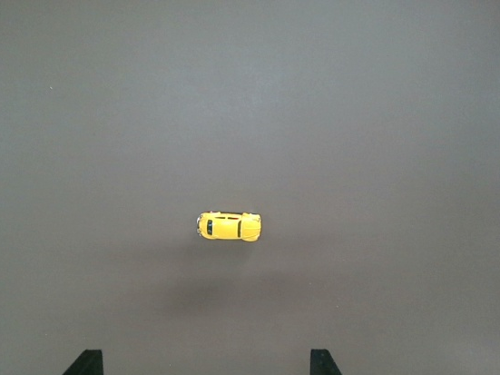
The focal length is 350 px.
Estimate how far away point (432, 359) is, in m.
0.670
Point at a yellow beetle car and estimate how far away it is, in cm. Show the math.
Location: (213, 224)
Endpoints: (197, 225), (260, 227)
Apparent size = sqrt((260 - 197)^2 + (227 - 225)^2) = 63 px
Actual size: about 10.9 cm
Distance from the camera = focal length * actual size / apparent size = 350 * 10.9 / 63 = 60.6 cm
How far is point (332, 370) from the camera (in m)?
0.128
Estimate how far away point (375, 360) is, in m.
0.671
